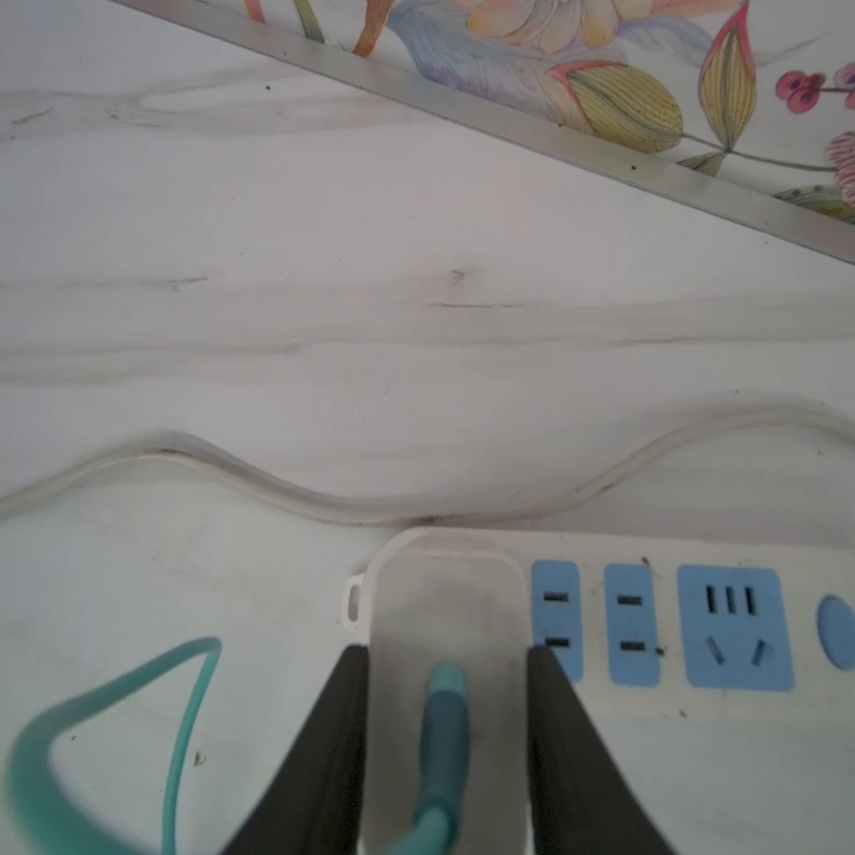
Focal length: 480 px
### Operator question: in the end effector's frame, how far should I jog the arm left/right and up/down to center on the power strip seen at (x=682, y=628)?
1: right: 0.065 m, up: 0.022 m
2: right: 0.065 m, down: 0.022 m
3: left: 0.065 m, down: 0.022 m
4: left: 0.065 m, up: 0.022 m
2: right: 0.065 m, down: 0.022 m

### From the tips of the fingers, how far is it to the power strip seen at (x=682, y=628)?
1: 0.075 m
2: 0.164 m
1: 0.075 m

